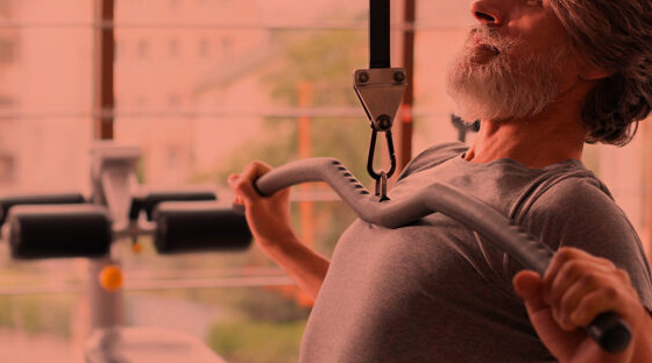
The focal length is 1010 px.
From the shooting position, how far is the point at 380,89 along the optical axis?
0.99 meters

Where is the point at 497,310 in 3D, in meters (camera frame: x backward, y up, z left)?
(-1.01, -0.13, -0.17)

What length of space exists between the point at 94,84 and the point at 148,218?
2.64ft

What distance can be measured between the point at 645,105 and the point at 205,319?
6283 mm

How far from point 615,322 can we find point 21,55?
5.72m

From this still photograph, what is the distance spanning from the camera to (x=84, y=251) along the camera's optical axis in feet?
6.64

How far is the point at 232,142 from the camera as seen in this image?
21.1ft

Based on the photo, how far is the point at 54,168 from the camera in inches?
233

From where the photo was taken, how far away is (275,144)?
6.58 meters

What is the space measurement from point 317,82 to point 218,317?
1.74 m

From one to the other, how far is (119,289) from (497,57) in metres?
1.53

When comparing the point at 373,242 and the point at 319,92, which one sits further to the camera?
the point at 319,92

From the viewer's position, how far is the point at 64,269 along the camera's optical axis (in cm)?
576

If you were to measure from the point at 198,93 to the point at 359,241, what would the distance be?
5812 millimetres

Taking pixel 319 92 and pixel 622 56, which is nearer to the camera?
pixel 622 56

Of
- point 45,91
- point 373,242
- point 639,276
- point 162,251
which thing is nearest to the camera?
point 639,276

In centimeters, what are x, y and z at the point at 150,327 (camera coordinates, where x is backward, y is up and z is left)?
(-241, -35, 42)

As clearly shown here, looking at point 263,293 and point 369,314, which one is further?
point 263,293

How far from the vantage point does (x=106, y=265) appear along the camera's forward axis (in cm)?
232

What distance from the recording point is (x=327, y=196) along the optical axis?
132 inches

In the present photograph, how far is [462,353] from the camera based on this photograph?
1.02m

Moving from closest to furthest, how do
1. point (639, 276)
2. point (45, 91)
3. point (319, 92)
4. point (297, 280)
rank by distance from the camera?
1. point (639, 276)
2. point (297, 280)
3. point (45, 91)
4. point (319, 92)

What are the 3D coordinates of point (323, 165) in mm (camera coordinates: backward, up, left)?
(-1189, 19, 4)
